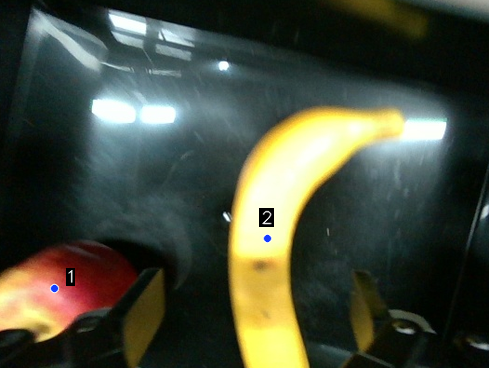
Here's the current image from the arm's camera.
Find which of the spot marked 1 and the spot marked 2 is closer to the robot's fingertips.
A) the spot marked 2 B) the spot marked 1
A
